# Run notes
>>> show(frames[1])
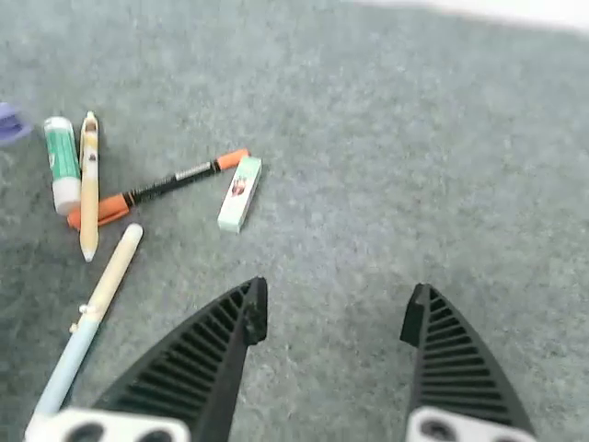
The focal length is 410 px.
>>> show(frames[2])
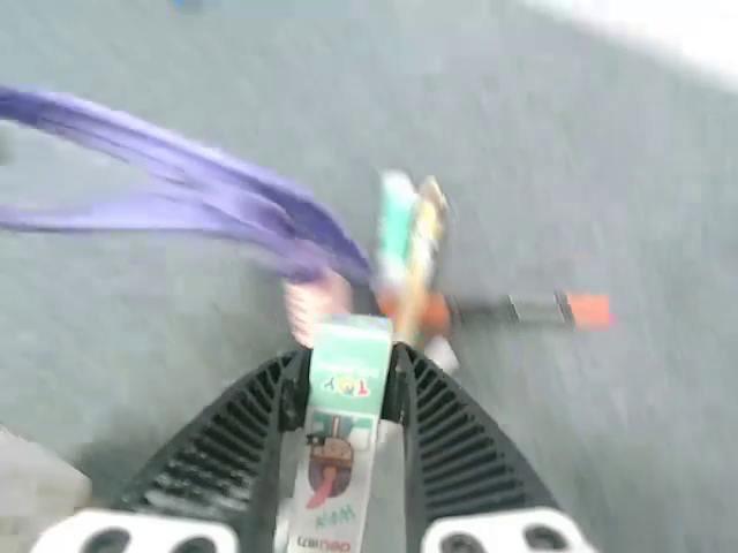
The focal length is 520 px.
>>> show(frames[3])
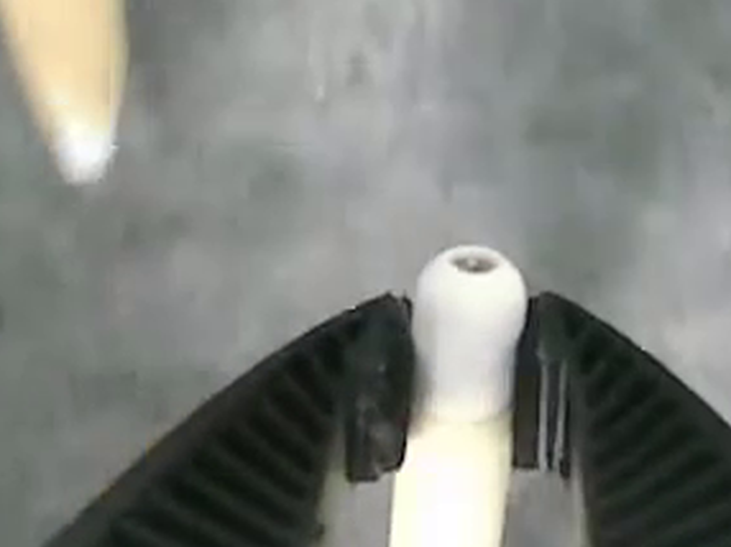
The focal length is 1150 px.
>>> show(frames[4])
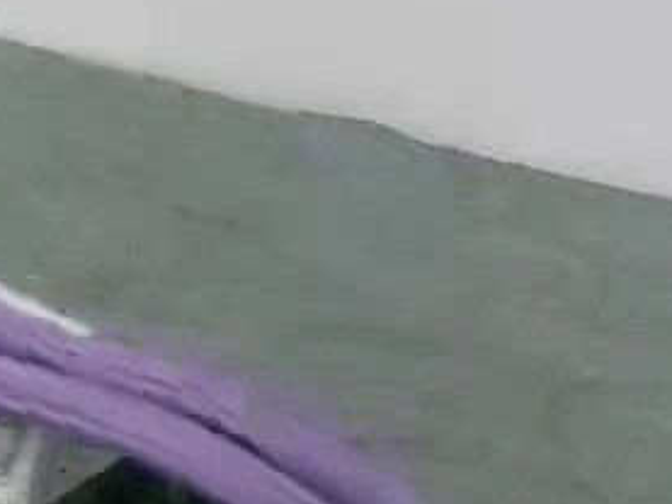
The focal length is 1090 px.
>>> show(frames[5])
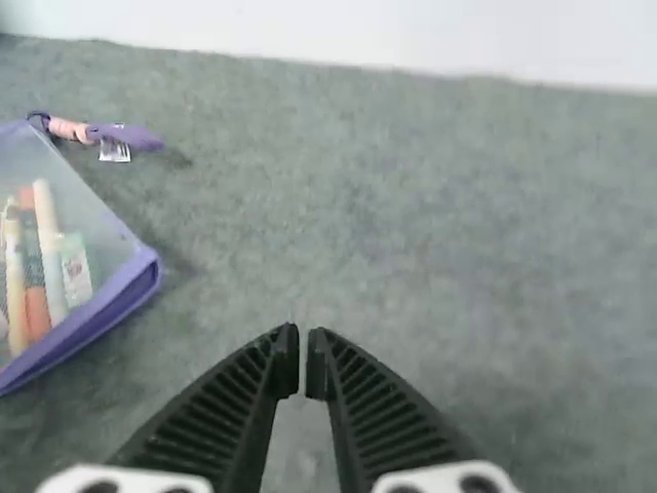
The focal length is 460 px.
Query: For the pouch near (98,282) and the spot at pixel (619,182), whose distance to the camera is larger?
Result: The spot at pixel (619,182).
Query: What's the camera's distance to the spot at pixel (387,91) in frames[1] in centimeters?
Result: 39 cm.
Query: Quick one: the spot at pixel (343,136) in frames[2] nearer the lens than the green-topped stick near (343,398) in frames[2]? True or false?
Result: False.
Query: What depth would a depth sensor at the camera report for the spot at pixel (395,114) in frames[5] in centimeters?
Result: 44 cm.
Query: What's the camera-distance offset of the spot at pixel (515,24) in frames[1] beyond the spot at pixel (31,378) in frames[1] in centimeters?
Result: 21 cm.
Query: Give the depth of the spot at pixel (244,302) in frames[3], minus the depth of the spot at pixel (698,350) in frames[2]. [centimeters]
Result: -16 cm.
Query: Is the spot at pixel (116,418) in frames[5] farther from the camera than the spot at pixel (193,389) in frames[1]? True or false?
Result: True.
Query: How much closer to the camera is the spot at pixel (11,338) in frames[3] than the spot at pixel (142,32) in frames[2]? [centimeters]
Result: 34 cm.
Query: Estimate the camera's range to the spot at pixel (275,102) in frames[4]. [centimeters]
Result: 53 cm.
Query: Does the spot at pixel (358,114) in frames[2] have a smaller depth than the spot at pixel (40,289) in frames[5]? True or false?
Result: False.
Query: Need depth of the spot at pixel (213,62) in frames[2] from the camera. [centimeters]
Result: 48 cm.
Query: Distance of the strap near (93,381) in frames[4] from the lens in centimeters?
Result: 12 cm.
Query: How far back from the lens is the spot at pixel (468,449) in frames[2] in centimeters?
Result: 9 cm.
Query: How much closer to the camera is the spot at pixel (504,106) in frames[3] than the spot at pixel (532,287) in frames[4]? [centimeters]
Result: 33 cm.
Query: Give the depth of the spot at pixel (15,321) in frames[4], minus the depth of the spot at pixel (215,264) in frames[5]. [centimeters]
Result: -19 cm.
